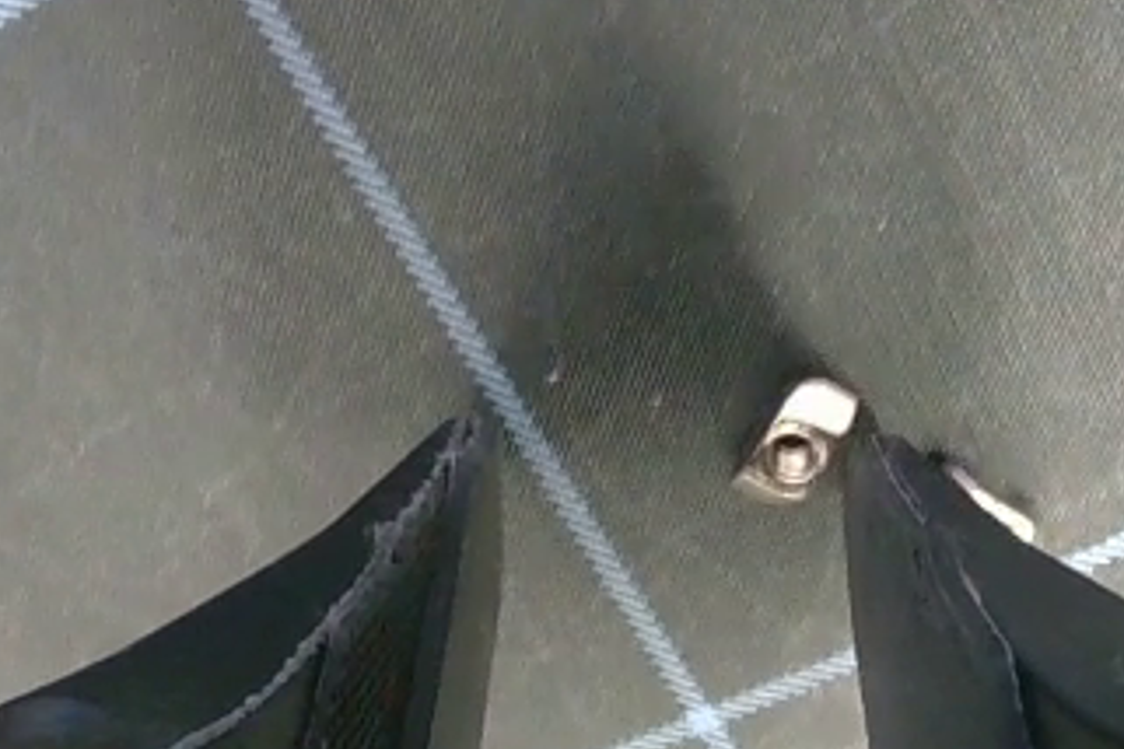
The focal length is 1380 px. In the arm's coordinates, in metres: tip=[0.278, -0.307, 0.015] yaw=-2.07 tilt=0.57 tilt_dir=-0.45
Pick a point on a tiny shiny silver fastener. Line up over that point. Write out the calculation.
Tiny shiny silver fastener: at (793, 453)
Spot straight below the gripper: (674, 444)
Offset right in the picture ≈ 0.013 m
Offset up in the picture ≈ -0.001 m
Picture right, in the arm's axes = (cos(yaw), sin(yaw)) = (cos(-2.07), sin(-2.07)) = (-0.479, -0.878)
Picture up, in the arm's axes = (-sin(yaw), cos(yaw)) = (0.878, -0.479)
Move = offset right × picture right + offset up × picture up = 0.013 × (-0.479, -0.878) + (-0.001) × (0.878, -0.479) = (-0.007, -0.011) m
Goal = tip + move = (0.278, -0.307) + (-0.007, -0.011) = (0.271, -0.318) m
Distance to move = √((-0.007)² + (-0.011)²) = 0.013 m
Lined up before moving (within 0.02 m)? 0.013 < 0.02, so yes
